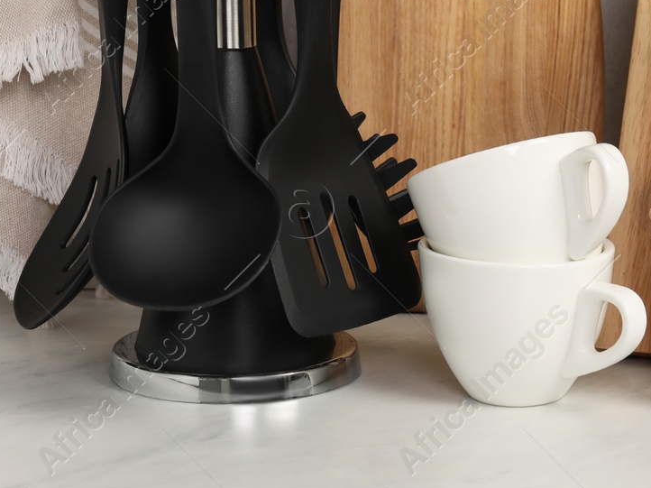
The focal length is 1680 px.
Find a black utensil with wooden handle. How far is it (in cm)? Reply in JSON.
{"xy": [317, 122], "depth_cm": 80.8}
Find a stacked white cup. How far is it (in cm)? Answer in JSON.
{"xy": [525, 264], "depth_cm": 77.8}
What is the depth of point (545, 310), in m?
0.78
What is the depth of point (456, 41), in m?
0.94
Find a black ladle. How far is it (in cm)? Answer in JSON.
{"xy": [200, 167], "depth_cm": 78.5}
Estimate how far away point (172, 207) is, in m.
0.78
